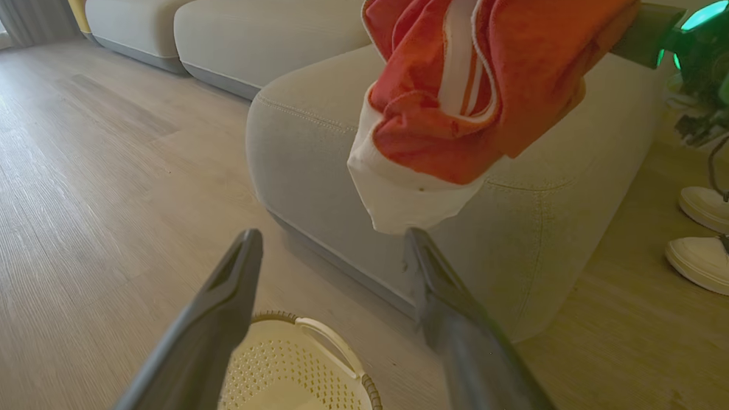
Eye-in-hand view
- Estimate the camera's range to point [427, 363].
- Its depth is about 58 cm.
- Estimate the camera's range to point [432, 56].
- Its depth is about 17 cm.
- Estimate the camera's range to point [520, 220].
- Its depth is about 39 cm.
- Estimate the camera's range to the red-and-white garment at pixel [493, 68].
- Its depth is about 16 cm.
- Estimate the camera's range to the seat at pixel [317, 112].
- Its depth is about 53 cm.
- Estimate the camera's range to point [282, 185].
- Its depth is about 63 cm.
